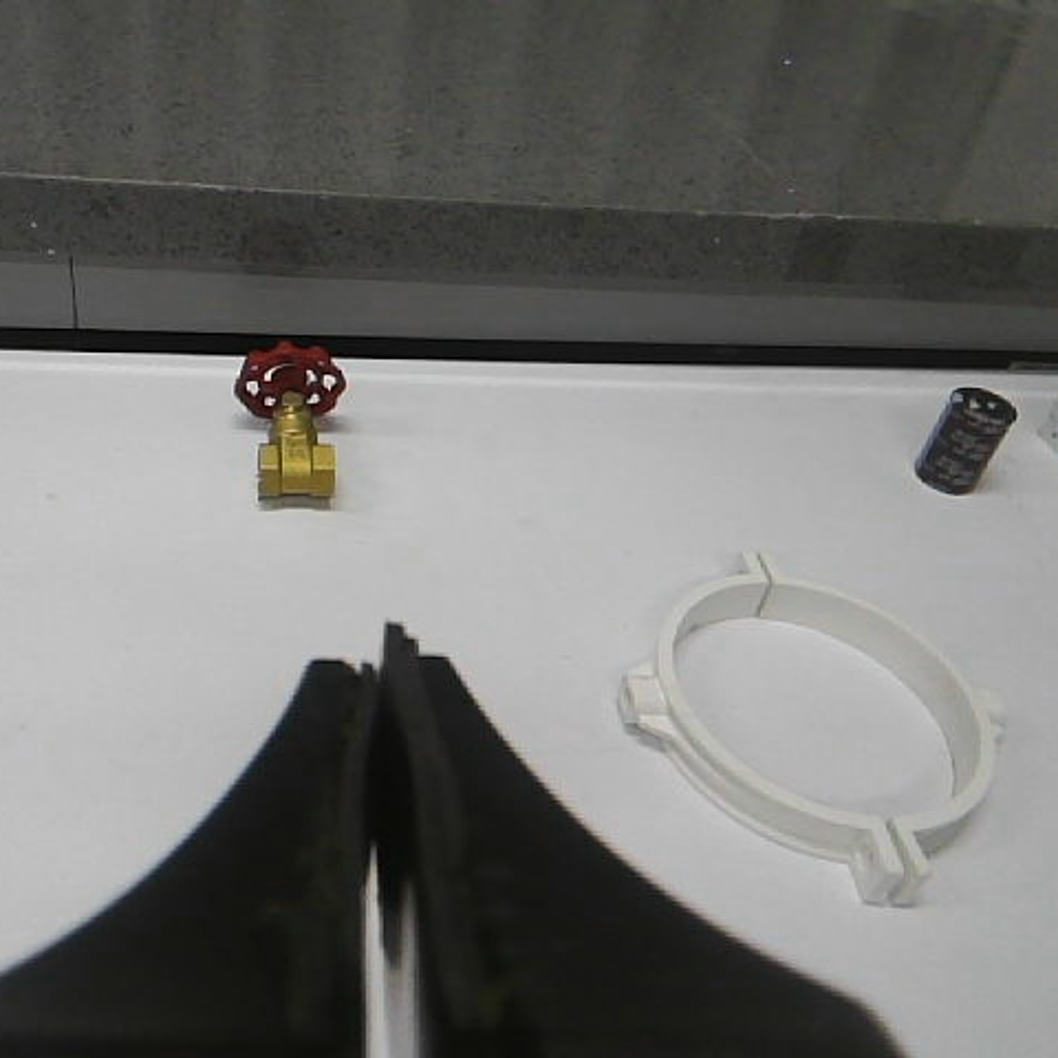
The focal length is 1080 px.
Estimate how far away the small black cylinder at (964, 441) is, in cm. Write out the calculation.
Actual size: about 5.1 cm
Opposite edges: (939, 488), (990, 393)
Apparent size = sqrt((990 - 939)^2 + (488 - 393)^2) = 108 px
Distance from the camera = focal length * actual size / apparent size = 1080 * 5.1 / 108 = 51.0 cm
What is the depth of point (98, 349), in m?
0.58
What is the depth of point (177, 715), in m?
0.39
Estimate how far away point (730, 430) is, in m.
0.57
